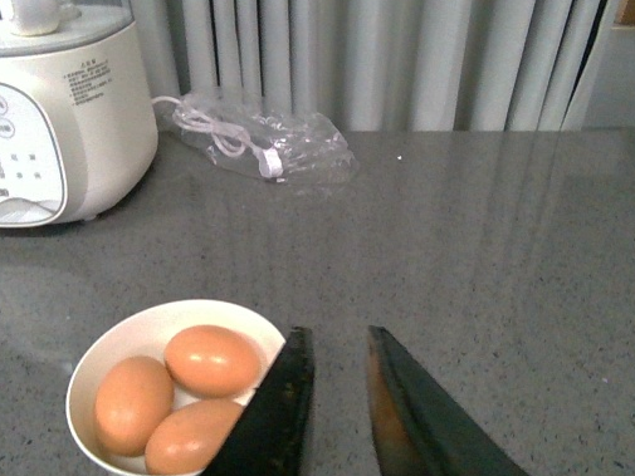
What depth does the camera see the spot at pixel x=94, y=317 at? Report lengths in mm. 365 millimeters
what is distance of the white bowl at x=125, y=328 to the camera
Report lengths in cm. 29.0 centimeters
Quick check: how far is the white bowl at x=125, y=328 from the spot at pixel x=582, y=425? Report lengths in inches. 10.8 inches
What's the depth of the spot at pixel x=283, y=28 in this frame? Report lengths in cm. 60.4 centimeters
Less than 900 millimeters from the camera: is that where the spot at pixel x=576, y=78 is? Yes
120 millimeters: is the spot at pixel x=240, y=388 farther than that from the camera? Yes
